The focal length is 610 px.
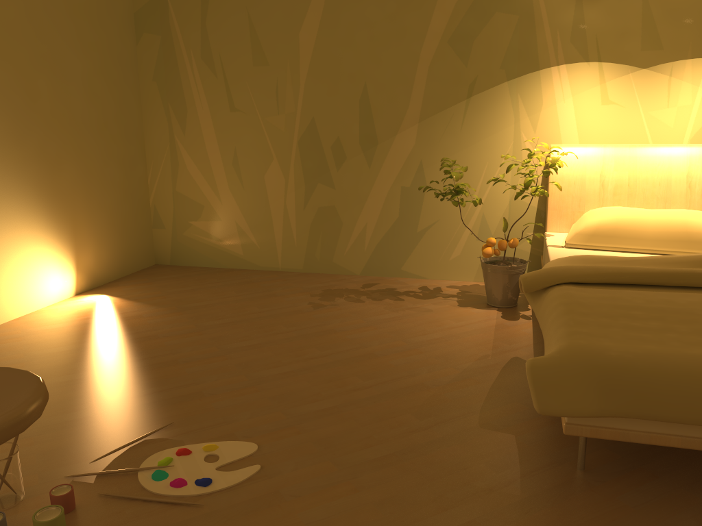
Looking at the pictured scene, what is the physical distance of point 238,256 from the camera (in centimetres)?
444

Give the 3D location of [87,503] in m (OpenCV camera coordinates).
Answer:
(-0.74, 0.67, 1.71)

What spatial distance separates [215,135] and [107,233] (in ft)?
3.28

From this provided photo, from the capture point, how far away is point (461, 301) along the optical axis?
358cm

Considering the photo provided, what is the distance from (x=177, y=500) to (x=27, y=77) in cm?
270

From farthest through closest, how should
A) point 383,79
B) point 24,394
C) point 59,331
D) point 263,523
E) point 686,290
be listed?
1. point 383,79
2. point 59,331
3. point 686,290
4. point 263,523
5. point 24,394

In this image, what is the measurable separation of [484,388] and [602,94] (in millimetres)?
2118

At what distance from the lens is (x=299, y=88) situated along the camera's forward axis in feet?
13.3

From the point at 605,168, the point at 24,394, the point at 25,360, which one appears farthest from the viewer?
the point at 605,168

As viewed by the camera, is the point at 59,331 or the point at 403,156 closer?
the point at 59,331

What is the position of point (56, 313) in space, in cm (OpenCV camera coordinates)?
(-167, 29, 345)

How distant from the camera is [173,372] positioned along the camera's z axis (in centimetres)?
261

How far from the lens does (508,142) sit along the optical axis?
12.4 ft

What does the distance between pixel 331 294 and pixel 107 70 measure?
210cm

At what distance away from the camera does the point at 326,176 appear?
163 inches

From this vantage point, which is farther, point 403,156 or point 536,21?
point 403,156

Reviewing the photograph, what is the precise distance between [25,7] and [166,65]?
1.05 meters

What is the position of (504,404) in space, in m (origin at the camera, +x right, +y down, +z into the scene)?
(0.57, 0.53, 2.27)

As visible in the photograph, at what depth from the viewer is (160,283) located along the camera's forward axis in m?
4.07

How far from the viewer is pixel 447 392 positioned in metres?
2.37

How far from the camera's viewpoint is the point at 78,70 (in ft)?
12.3

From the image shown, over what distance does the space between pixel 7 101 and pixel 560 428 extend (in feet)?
10.3

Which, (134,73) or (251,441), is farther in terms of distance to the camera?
(134,73)
